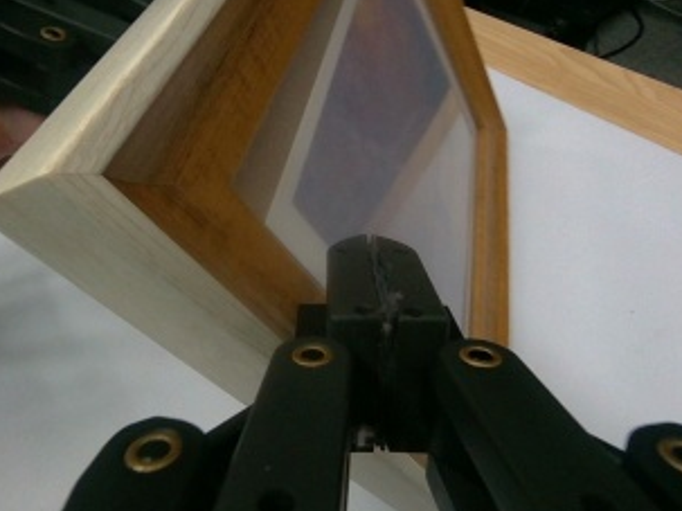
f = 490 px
- The surface at (124, 97): more than 20 centimetres from the lens or not? Return a boolean.
- false
- Of the surface at (586, 253) and the surface at (165, 392), which is a longer way from the camera?
- the surface at (586, 253)
- How far back from the lens is the surface at (521, 95)? Give it in cm. A rough figure will do. Don't use digits.
- thirty-seven centimetres
- Work out how far the surface at (307, 212) is from the camera's viewpoint. Give it in cm. A rough figure will do. Don't use digits.
- eleven centimetres
- Need depth of the surface at (617, 365) from the camera. Give it in cm. A rough figure will do. Don't use digits.
- twenty-three centimetres
